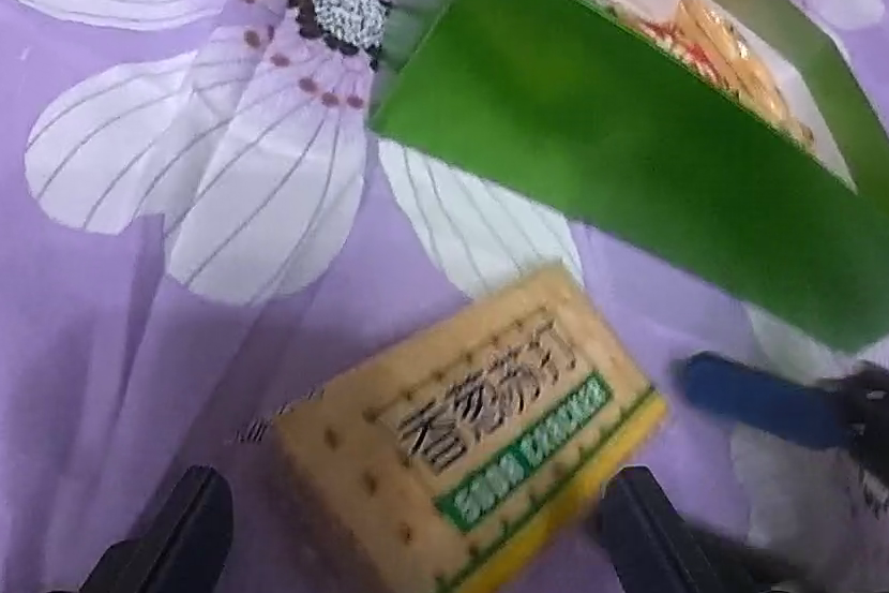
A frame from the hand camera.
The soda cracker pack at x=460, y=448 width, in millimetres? about 54 mm
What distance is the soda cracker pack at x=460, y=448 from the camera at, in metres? about 0.133 m
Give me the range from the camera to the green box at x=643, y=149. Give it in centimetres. about 19.0 cm
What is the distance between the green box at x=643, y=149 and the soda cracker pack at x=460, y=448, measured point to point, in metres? about 0.113 m
